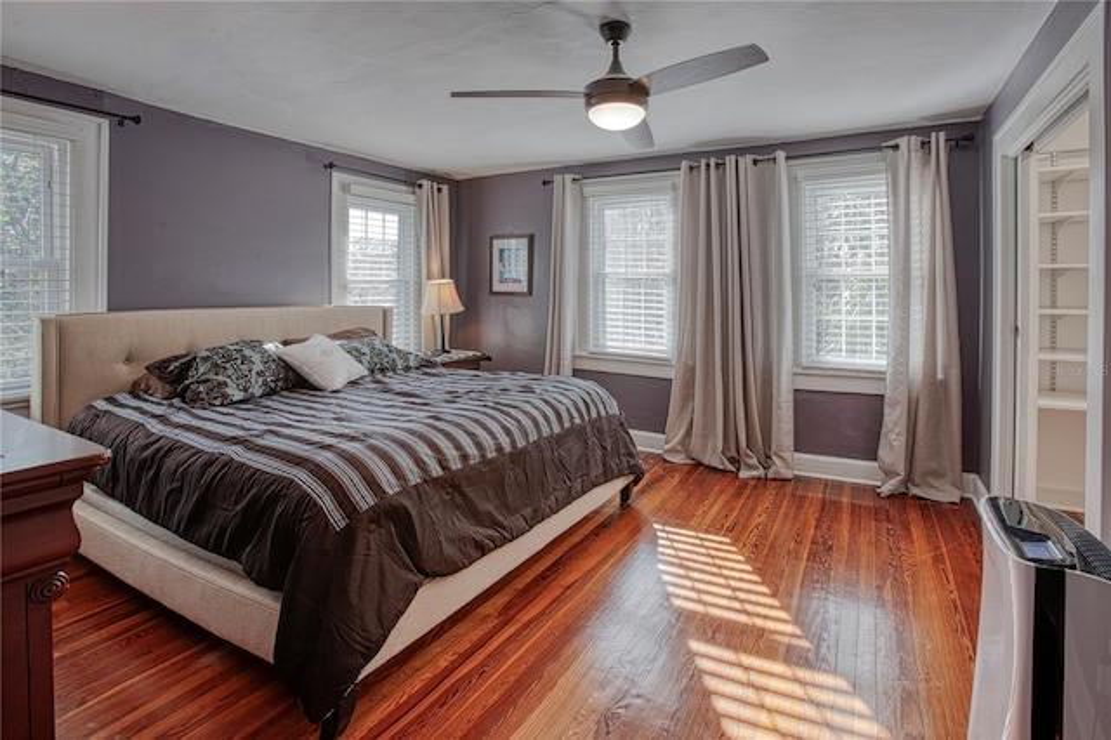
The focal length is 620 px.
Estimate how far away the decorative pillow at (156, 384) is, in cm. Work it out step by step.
Edges: (132, 380), (177, 392)
Real size ≈ 23.7 cm
Size in the image = √((177 − 132)² + (392 − 380)²) = 47 px
Depth = focal length × real size / size in the image = 620 × 23.7 / 47 = 312.6 cm
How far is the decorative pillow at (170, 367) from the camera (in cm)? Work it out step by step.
Edges: (146, 372), (195, 358)
Real size ≈ 26.7 cm
Size in the image = √((195 − 146)² + (372 − 358)²) = 51 px
Depth = focal length × real size / size in the image = 620 × 26.7 / 51 = 324.6 cm
